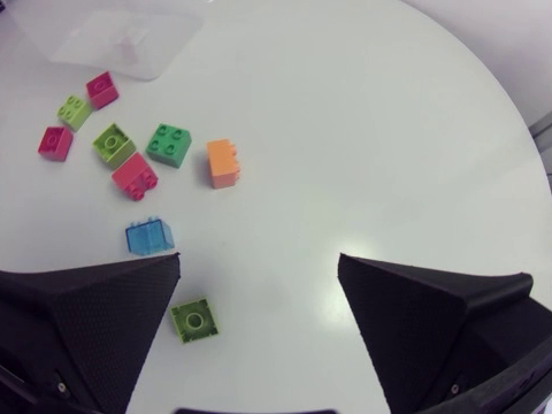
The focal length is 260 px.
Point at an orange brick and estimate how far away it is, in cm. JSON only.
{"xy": [222, 151], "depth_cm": 21.2}
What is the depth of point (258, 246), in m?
0.221
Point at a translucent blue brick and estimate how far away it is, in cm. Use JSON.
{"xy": [148, 235], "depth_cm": 18.6}
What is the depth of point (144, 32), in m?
0.292
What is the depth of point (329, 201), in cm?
24.1
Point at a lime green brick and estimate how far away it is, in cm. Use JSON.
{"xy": [113, 144], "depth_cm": 22.3}
